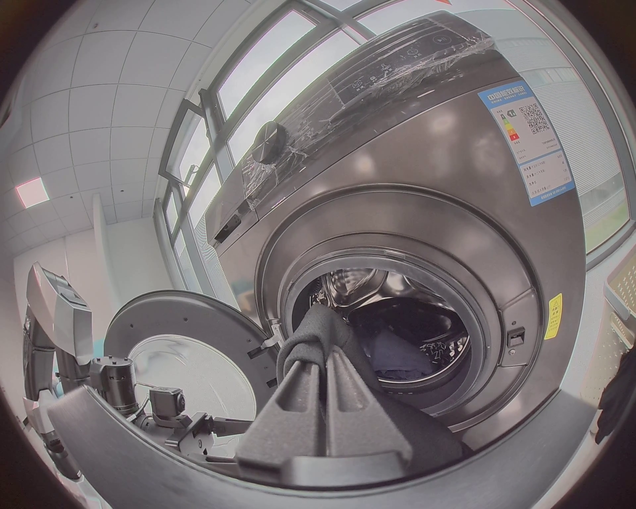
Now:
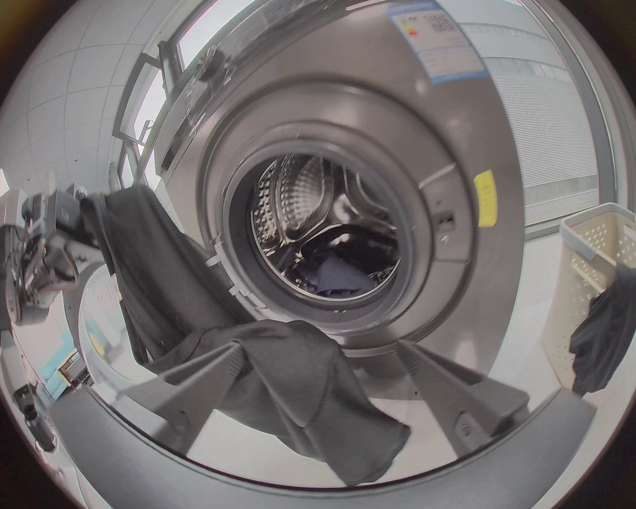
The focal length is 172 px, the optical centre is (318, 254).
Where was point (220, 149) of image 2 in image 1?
[286, 243]
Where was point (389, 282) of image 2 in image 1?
[451, 372]
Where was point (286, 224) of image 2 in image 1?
[335, 292]
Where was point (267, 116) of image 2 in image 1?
[345, 222]
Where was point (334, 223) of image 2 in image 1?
[387, 294]
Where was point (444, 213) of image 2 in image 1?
[516, 330]
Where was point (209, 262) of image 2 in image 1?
[266, 343]
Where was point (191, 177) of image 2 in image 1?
[251, 261]
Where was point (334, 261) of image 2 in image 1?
[388, 336]
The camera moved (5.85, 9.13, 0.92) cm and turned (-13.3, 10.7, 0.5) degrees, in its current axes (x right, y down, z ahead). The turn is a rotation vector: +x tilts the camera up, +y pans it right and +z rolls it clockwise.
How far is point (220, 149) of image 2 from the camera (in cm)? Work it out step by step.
In image 1: (286, 243)
Lens distortion: too large to triangulate
Depth by eye ≈ 22.0 cm
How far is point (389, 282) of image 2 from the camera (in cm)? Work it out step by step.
In image 1: (451, 372)
Lens distortion: too large to triangulate
Depth by eye ≈ 27.6 cm
